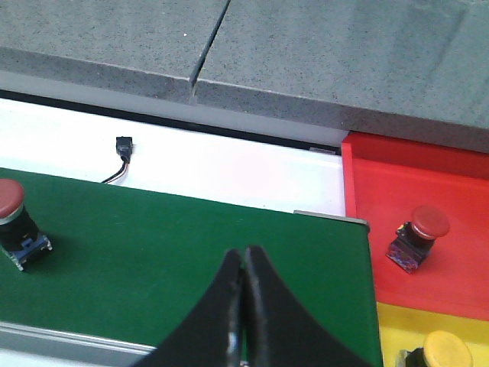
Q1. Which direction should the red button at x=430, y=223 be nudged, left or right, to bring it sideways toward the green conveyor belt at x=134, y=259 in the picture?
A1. Left.

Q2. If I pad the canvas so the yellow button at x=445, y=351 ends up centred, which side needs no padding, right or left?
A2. Left.

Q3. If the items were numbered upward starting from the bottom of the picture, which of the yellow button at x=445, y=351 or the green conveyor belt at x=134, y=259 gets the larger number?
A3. The green conveyor belt.

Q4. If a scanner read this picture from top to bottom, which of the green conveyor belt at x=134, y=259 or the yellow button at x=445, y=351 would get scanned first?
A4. The green conveyor belt.

